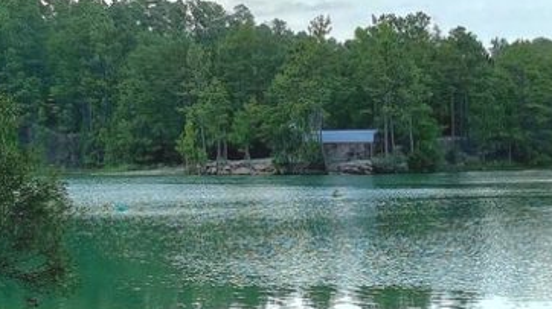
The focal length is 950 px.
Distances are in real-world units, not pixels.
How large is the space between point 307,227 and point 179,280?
12520 mm

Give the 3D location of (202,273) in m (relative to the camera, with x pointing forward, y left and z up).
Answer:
(22.76, 1.71, -2.79)

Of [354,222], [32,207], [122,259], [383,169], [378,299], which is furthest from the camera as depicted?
[383,169]

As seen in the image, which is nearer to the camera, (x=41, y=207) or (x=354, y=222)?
(x=41, y=207)

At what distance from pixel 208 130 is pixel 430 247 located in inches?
2192

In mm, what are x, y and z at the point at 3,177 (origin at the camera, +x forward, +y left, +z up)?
(11943, 3246, -271)

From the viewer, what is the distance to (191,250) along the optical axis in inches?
1075

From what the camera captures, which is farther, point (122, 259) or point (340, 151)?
point (340, 151)

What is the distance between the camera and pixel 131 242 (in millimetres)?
29597

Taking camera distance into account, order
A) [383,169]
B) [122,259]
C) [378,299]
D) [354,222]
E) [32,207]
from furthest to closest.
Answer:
[383,169]
[354,222]
[122,259]
[378,299]
[32,207]

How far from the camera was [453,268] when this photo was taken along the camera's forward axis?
2249 cm

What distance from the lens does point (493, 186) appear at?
183ft

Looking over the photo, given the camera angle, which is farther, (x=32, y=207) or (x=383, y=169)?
(x=383, y=169)

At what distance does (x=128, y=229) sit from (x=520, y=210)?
15297mm

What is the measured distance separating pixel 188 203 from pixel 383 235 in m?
17.5

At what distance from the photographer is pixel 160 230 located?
108 ft

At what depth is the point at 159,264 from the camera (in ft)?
80.9

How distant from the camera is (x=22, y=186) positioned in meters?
12.2

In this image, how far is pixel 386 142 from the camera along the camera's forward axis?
7852 centimetres

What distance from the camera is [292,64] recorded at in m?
79.5

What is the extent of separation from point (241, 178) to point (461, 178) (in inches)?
676

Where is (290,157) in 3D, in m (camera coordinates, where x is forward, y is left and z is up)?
(76.60, -1.20, -0.24)

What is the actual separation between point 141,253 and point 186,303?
8.52m
